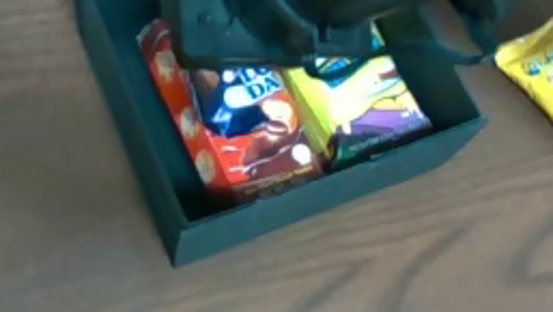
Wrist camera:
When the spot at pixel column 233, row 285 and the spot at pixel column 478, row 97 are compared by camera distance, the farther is the spot at pixel column 478, row 97.
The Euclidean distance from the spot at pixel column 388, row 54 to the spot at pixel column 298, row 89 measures 6.4cm.
